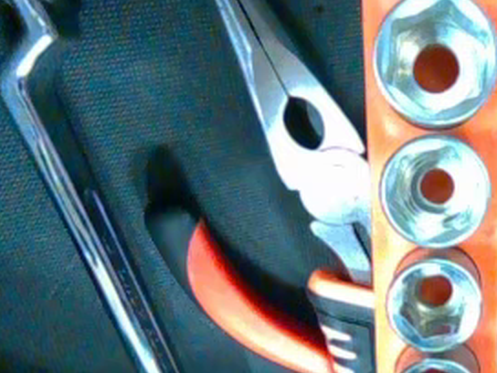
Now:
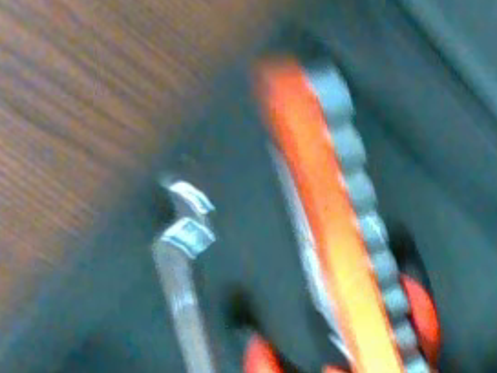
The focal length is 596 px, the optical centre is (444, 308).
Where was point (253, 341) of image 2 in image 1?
[192, 235]
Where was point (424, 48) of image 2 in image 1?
out of view
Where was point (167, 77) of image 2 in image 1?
out of view
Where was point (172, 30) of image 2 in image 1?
out of view
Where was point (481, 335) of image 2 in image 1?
out of view
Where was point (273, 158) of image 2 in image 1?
out of view
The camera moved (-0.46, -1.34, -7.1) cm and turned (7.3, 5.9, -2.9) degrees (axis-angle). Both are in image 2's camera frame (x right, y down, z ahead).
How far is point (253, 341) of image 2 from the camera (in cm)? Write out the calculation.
Match in image 1: (192, 235)
Lens distortion: small
With the camera's turn undone = (192, 235) rotated by (-7.3, -5.9, 2.9) degrees = (121, 295)
Shift in x = 121 - 253 = -132 px
Pixels from centre = 121 - 444 = -323 px
Depth = (focal length · move right - pixels from centre · move ahead) / shift = (596 · (-0.46) - (-323) · (-7.1)) / (-132) = (-274.16 - 2293.3) / (-132) = -2567.46 / (-132) = 19.5 cm
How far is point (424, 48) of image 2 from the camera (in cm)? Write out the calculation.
Match in image 1: out of view, so can't triangulate
Depth by eye ≈ 12.2 cm
